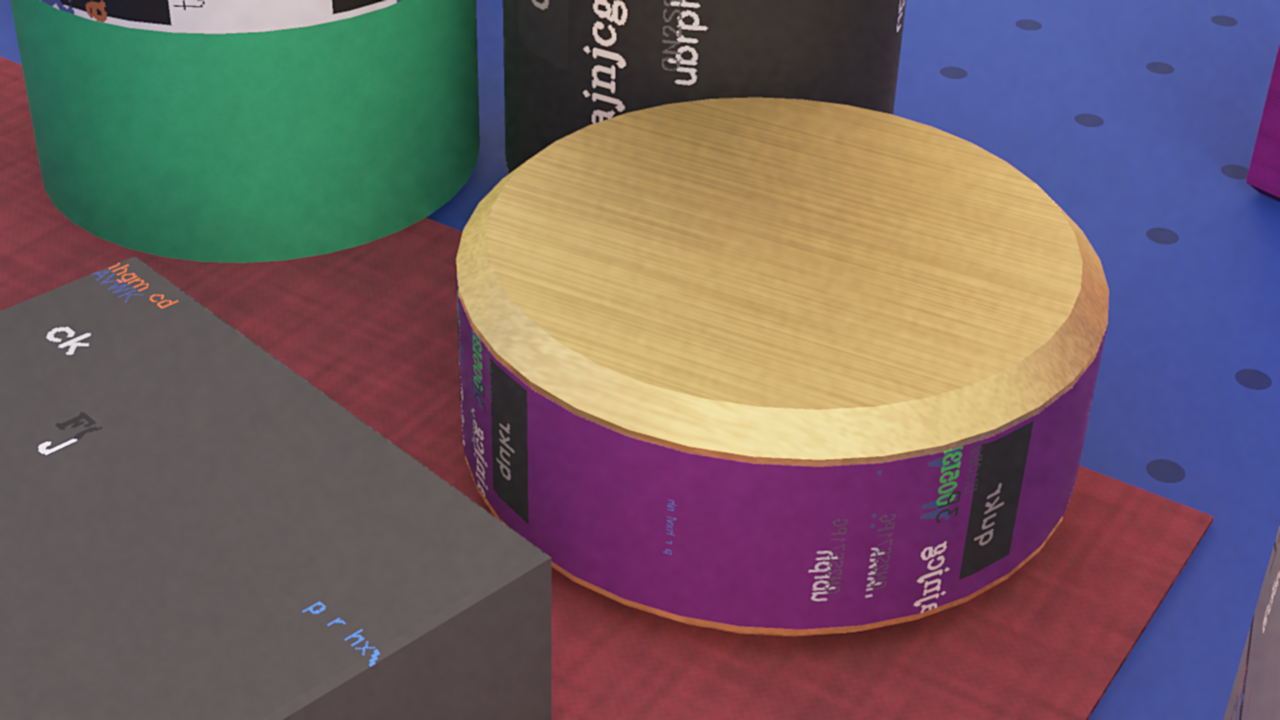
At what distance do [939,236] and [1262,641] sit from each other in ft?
0.344

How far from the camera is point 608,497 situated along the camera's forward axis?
223mm

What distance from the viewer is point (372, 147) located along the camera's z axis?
0.975ft

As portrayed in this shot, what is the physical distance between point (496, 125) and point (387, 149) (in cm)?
4.6

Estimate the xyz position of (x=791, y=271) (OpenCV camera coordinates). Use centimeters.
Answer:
(1.9, -1.1, 23.6)

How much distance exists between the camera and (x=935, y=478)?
8.54 inches

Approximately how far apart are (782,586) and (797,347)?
2.8cm

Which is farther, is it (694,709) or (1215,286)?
(1215,286)

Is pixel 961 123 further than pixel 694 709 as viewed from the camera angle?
Yes

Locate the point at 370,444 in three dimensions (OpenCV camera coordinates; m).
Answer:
(-0.031, 0.010, 0.218)

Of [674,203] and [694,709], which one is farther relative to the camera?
[674,203]

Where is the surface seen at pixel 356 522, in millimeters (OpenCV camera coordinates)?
(-31, 18, 207)

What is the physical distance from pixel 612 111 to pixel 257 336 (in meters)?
0.064

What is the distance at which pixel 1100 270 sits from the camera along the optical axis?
9.64 inches

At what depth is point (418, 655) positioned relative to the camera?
19.5 cm

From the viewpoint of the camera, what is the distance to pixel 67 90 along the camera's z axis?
0.291 m

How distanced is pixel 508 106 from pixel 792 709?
0.419 ft

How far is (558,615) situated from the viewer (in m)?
0.235

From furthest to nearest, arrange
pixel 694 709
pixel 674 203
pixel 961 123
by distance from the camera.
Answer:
pixel 961 123 → pixel 674 203 → pixel 694 709

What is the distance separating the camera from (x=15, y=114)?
1.111 ft

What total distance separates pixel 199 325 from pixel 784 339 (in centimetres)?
7.4

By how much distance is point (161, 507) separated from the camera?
0.208 meters

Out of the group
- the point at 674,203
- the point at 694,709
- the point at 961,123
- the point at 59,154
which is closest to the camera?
the point at 694,709
